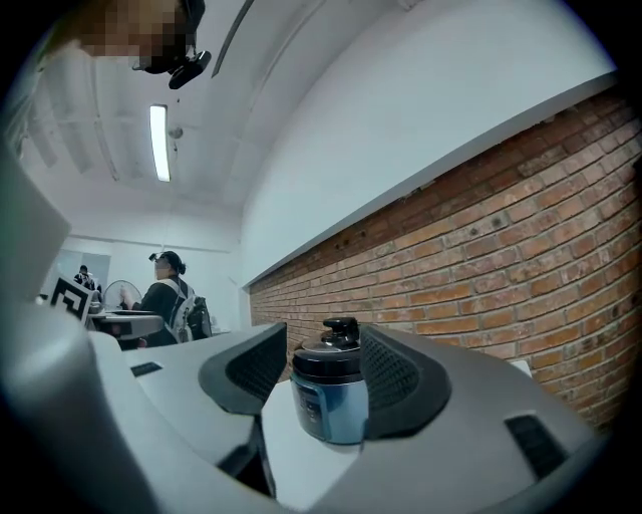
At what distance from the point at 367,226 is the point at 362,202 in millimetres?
169

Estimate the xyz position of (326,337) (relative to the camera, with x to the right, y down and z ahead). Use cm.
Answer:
(1.3, 21.0, 34.6)

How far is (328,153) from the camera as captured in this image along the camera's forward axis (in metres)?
0.796

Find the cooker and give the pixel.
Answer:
(331, 407)

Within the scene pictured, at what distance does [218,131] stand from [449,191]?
2.491 metres

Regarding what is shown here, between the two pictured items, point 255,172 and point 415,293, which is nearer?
point 415,293

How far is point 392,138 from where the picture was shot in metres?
0.478

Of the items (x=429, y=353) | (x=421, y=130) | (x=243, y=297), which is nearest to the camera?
(x=429, y=353)

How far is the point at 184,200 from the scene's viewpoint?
2.405 meters

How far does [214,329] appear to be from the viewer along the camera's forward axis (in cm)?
191.8

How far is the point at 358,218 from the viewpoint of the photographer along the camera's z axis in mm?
697

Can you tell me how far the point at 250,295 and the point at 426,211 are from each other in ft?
9.377

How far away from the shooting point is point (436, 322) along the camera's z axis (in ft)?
1.439

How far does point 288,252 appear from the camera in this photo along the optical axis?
108.7 cm

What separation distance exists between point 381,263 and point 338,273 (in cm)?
28.1

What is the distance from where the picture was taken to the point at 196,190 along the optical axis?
2321 millimetres

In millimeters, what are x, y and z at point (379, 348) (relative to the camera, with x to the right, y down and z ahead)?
(32, 52, 71)

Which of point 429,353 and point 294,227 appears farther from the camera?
point 294,227
